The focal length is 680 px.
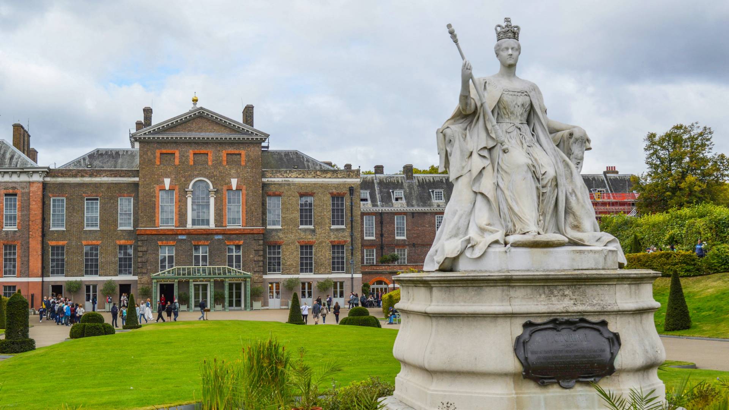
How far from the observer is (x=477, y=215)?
6738 millimetres

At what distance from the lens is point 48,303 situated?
39.8 metres

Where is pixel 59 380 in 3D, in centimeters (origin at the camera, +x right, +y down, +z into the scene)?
(-613, 353, 1368)

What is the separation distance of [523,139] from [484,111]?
20.1 inches

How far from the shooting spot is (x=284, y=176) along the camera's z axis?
46625mm

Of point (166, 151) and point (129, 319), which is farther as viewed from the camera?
point (166, 151)

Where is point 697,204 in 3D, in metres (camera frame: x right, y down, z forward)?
(22.20, -0.04, 45.41)

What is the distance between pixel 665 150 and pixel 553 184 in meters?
45.8

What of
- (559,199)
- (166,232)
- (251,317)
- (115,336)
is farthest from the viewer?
(166,232)

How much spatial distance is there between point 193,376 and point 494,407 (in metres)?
8.76

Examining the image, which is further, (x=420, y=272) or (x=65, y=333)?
(x=65, y=333)

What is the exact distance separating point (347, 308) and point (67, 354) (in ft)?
92.5

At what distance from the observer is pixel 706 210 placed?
37.2 meters

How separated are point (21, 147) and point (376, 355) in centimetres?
3992

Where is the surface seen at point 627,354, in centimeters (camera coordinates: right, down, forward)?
(233, 132, 603)

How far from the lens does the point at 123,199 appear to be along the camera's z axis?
4528 cm

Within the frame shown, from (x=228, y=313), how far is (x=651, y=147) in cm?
3152

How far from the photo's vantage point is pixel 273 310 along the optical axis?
44594 millimetres

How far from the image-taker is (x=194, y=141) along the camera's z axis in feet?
147

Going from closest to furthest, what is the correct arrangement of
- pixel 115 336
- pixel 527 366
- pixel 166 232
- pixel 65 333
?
pixel 527 366, pixel 115 336, pixel 65 333, pixel 166 232

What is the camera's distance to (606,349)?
19.5ft

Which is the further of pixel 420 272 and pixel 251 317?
pixel 251 317

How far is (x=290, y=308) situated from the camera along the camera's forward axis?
31.6m
